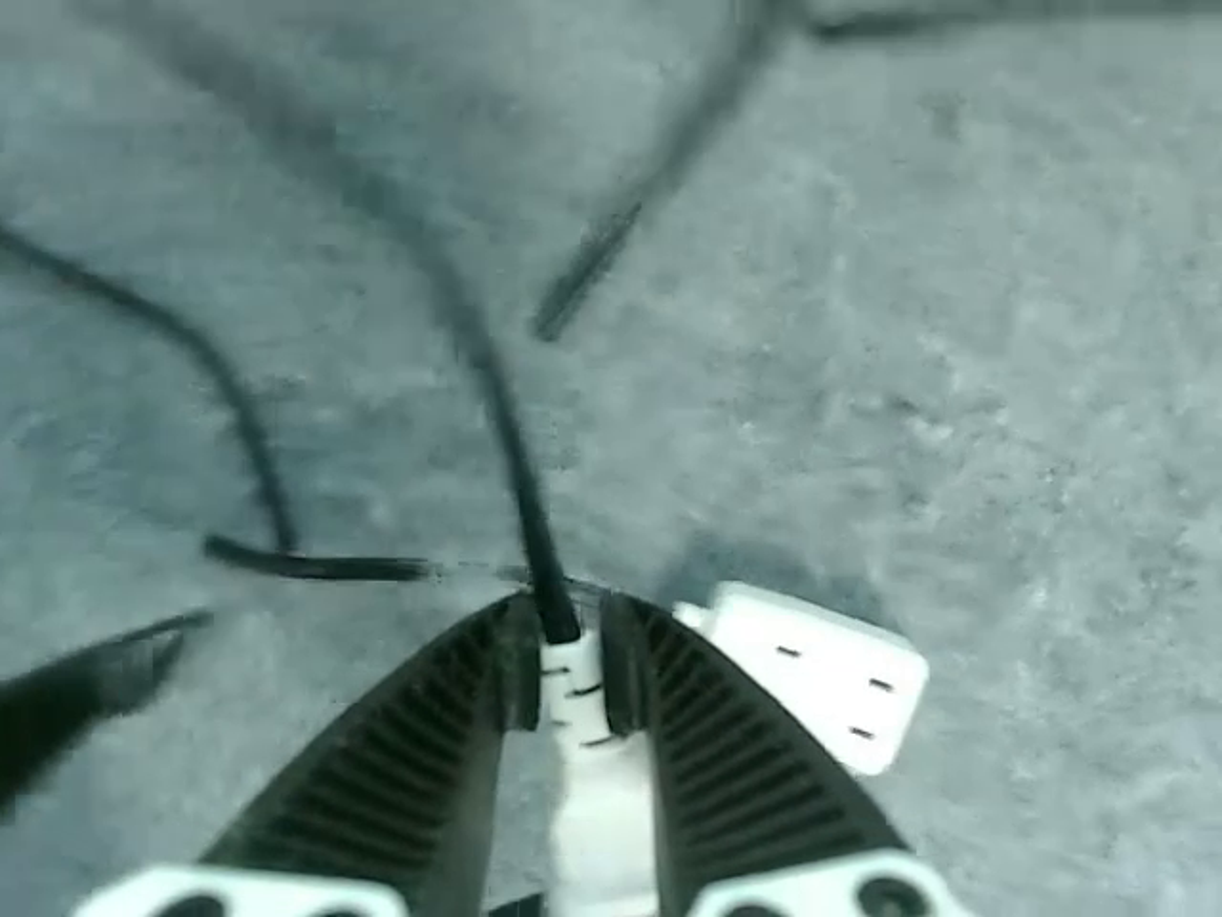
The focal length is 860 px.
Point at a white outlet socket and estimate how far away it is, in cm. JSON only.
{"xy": [806, 673], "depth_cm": 19.2}
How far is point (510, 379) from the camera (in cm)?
21.1
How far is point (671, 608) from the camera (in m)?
0.212
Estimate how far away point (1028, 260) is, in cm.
19.8
